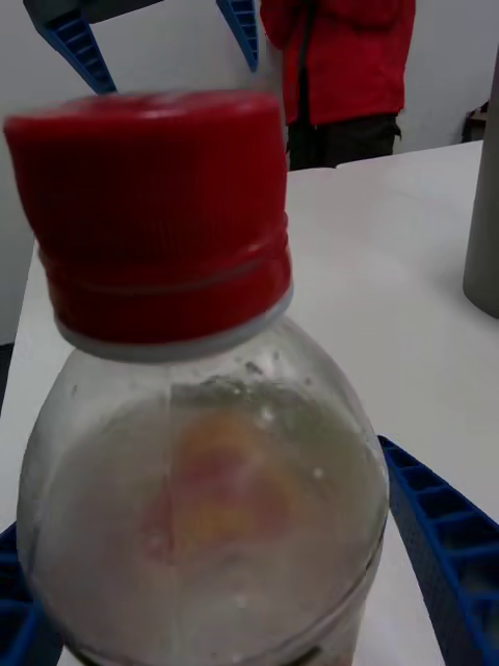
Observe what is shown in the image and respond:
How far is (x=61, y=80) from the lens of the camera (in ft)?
4.195

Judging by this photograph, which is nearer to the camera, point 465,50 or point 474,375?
point 474,375

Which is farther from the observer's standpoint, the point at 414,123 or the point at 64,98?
the point at 414,123

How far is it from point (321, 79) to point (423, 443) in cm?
123.1

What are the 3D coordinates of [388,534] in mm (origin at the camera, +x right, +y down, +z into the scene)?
(74, 102, 209)

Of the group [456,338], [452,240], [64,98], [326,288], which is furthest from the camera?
[64,98]

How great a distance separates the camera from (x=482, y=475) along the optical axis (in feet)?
0.776

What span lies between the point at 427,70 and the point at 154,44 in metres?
1.117

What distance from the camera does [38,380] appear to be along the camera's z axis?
0.329 metres

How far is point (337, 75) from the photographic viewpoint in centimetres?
116.2

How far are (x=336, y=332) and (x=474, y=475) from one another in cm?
16.4

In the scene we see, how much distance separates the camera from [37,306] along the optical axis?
1.422 feet

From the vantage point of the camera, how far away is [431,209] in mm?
623

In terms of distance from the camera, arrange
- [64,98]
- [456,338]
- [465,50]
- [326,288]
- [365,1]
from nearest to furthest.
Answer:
[456,338], [326,288], [365,1], [64,98], [465,50]

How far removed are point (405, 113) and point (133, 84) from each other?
1.154 metres

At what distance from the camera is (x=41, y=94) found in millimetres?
1286

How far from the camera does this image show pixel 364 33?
43.86 inches

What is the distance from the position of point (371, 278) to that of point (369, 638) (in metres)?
0.352

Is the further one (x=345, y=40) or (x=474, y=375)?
(x=345, y=40)

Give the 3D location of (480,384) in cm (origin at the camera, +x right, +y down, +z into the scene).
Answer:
(17.6, 3.6, 30.3)

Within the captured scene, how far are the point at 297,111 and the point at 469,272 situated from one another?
1.052 metres

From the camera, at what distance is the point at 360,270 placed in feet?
1.546

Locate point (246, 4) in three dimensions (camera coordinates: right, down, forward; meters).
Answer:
(0.001, -0.255, 0.310)
